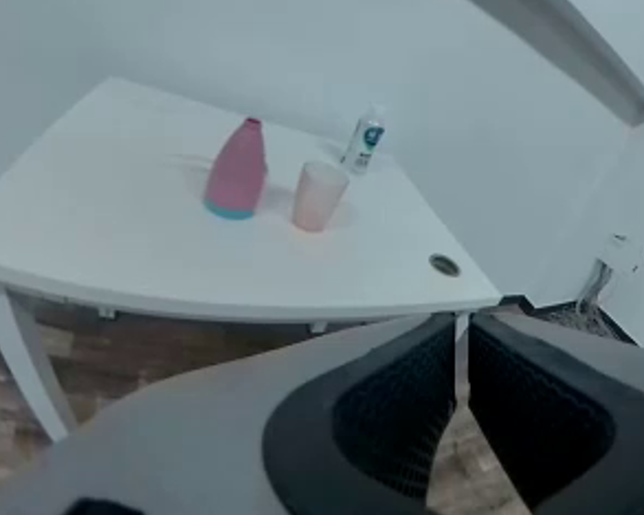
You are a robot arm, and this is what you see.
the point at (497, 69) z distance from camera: 863mm
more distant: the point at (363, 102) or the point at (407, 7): the point at (363, 102)
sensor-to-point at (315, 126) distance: 938mm
